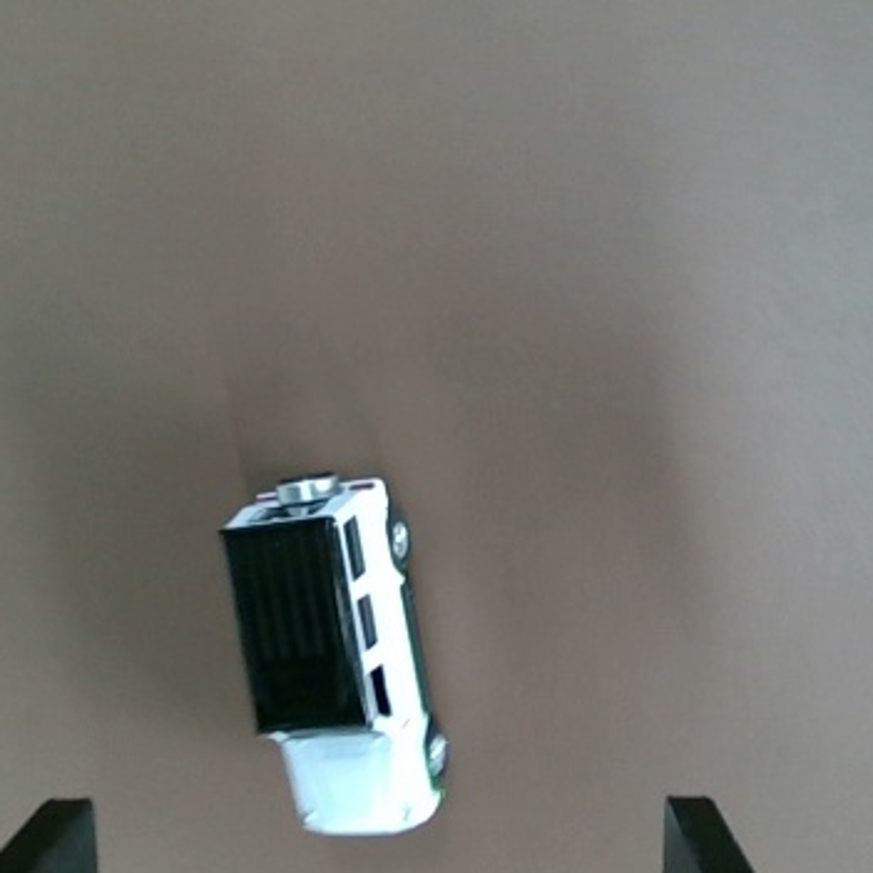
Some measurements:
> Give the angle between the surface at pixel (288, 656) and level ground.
approx. 1°
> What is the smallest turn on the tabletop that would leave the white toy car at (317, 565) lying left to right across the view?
approx. 81°
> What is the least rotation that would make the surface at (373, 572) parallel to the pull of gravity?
approx. 7°
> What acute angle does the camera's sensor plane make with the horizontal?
approx. 16°
